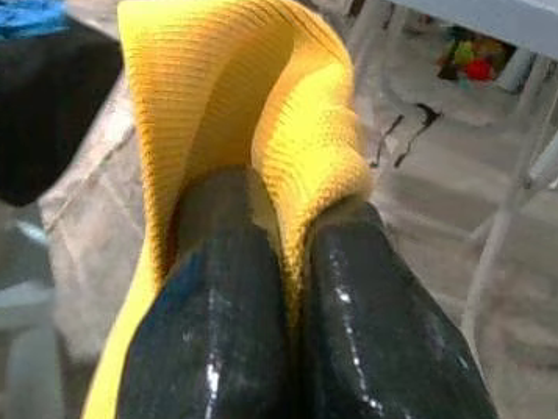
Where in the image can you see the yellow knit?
x=230, y=86
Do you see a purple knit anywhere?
nope
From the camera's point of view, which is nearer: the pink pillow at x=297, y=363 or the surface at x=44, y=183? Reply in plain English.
I can't see the pink pillow here.
